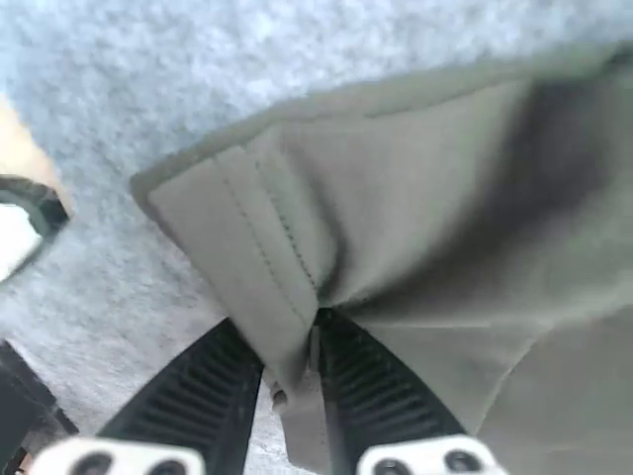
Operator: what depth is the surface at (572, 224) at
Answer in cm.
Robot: Roughly 8.4 cm.
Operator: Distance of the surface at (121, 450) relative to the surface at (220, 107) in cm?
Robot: Roughly 6.0 cm.
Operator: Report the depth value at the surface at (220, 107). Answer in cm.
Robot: Roughly 8.0 cm.
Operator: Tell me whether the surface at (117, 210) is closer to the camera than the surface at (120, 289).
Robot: Yes.
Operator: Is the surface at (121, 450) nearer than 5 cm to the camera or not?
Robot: No.
